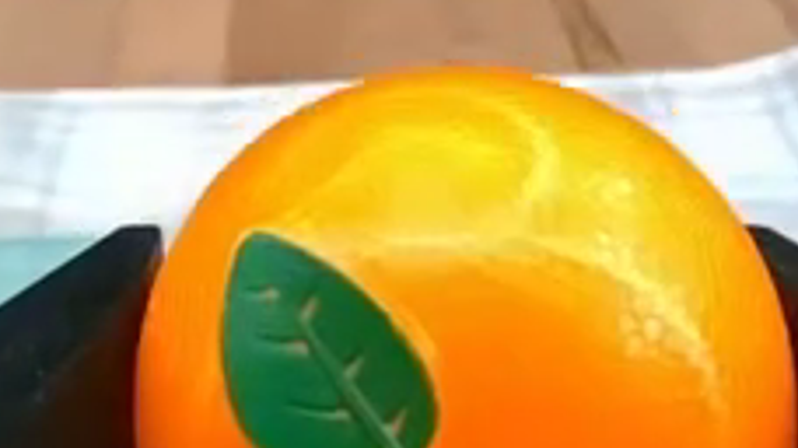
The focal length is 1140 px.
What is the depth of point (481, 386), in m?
0.073
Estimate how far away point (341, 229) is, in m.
0.078
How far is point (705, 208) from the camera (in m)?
0.082
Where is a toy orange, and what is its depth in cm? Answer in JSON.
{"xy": [467, 383], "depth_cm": 7.3}
